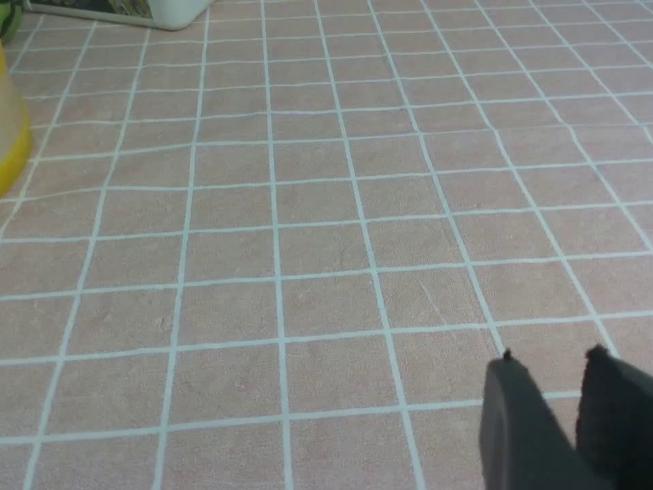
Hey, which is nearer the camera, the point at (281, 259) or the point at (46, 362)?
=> The point at (46, 362) is nearer the lens.
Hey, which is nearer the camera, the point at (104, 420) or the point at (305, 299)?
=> The point at (104, 420) is nearer the lens.
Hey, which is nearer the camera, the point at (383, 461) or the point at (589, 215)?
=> The point at (383, 461) is nearer the lens.
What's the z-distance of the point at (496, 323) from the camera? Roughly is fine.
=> I'd say 282mm.
